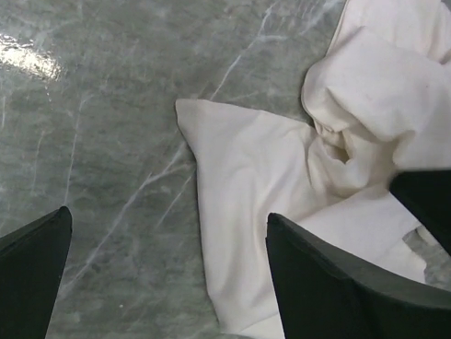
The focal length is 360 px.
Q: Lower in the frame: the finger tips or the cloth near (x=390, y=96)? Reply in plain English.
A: The finger tips are lower in the frame.
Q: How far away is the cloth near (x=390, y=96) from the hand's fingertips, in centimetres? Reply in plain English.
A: Right now, the cloth near (x=390, y=96) is 23.3 centimetres from the gripper tips.
